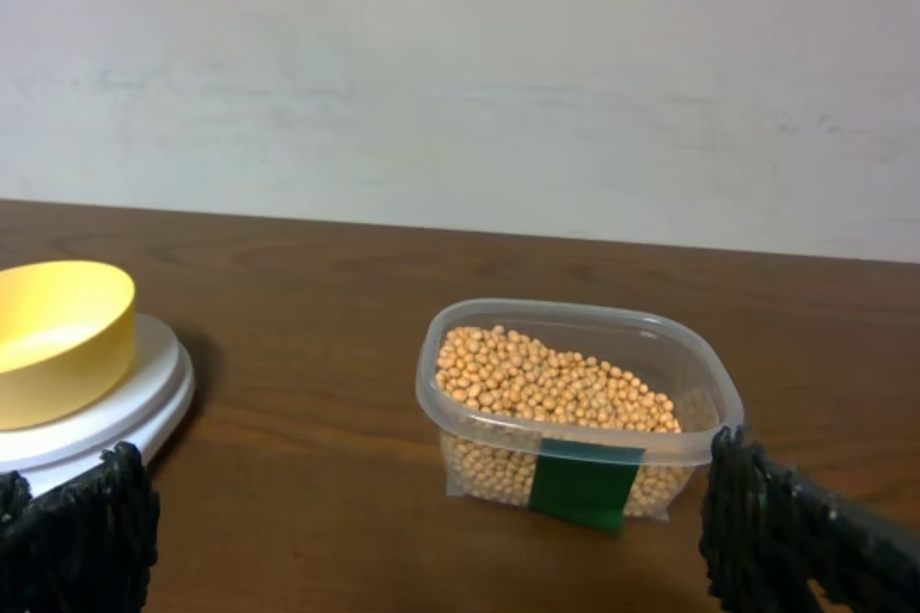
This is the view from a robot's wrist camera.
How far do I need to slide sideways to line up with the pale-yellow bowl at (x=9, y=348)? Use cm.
24.4cm to the left
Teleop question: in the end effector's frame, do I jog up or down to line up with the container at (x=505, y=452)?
Down
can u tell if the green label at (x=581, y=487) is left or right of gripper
Right
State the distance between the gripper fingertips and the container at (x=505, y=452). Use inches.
6.7in
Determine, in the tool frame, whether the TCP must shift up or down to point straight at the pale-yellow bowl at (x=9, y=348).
Down
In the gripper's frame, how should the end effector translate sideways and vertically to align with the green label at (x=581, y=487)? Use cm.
7.7cm to the right, 11.9cm down
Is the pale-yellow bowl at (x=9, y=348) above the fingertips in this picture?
Yes
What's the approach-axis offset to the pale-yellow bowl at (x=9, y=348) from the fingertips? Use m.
0.210m
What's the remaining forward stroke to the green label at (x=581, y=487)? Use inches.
5.2in
